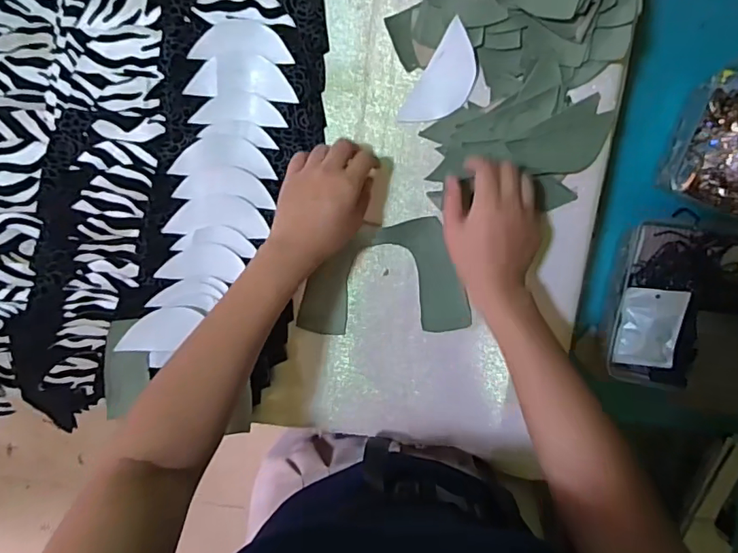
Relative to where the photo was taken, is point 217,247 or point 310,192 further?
point 217,247

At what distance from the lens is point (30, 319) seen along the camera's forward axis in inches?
21.02

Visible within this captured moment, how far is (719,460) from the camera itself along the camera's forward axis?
0.650 m

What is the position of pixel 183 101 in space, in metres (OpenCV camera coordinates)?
(-0.180, -0.170, 0.505)

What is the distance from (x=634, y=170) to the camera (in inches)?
25.26

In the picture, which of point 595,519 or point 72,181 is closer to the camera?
point 595,519

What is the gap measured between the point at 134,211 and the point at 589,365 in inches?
22.49

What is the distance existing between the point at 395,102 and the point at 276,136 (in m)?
0.123

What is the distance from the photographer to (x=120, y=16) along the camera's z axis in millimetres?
492

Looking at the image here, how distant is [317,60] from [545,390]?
14.59 inches

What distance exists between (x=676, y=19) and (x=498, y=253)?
42.2cm

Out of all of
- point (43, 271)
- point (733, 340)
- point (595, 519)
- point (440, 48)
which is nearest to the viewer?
point (595, 519)

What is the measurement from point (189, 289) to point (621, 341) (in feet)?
1.630

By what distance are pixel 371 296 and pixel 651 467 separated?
0.472 m

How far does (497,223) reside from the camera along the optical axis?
1.361 feet

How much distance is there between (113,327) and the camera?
1.746 ft

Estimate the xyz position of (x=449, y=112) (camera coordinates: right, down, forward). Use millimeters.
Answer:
(80, -163, 505)

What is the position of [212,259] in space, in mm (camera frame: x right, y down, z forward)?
(-160, -18, 533)

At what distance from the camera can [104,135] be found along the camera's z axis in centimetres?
51.2

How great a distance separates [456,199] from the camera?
1.488 feet

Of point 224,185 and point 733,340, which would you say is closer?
point 224,185

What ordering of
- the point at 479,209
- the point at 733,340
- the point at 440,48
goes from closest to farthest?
the point at 479,209, the point at 440,48, the point at 733,340

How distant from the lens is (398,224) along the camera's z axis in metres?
0.522
